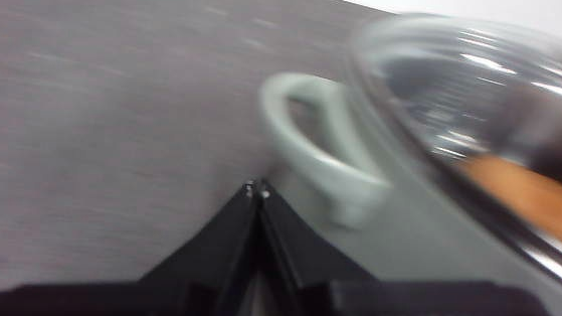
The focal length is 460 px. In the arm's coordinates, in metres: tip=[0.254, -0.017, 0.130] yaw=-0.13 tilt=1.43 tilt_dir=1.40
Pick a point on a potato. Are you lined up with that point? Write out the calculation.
Potato: at (520, 187)
Going straight down, the gripper lands: below the image
Gap right in the image ≈ 0.194 m
Gap up in the image ≈ 0.131 m
Image right, in the arm's axes = (cos(yaw), sin(yaw)) = (cos(-0.13), sin(-0.13)) = (0.992, -0.130)
Image up, in the arm's axes = (-sin(yaw), cos(yaw)) = (0.130, 0.992)
Move = gap right × image right + gap up × image up = 0.194 × (0.992, -0.130) + 0.131 × (0.130, 0.992) = (0.209, 0.105) m
Target = tip + move = (0.254, -0.017) + (0.209, 0.105) = (0.463, 0.088) m
Distance to move = √(0.209² + 0.105²) = 0.234 m
Lined up (within 0.02 m)? 0.234 ≥ 0.02, so no
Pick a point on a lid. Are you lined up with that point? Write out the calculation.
Lid: at (472, 96)
Going straight down, the gripper lands: below the image
Gap right in the image ≈ 0.153 m
Gap up in the image ≈ 0.165 m
Image right, in the arm's axes = (cos(yaw), sin(yaw)) = (cos(-0.13), sin(-0.13)) = (0.992, -0.130)
Image up, in the arm's axes = (-sin(yaw), cos(yaw)) = (0.130, 0.992)
Move = gap right × image right + gap up × image up = 0.153 × (0.992, -0.130) + 0.165 × (0.130, 0.992) = (0.173, 0.144) m
Target = tip + move = (0.254, -0.017) + (0.173, 0.144) = (0.427, 0.127) m
Distance to move = √(0.173² + 0.144²) = 0.225 m
Lined up (within 0.02 m)? 0.225 ≥ 0.02, so no
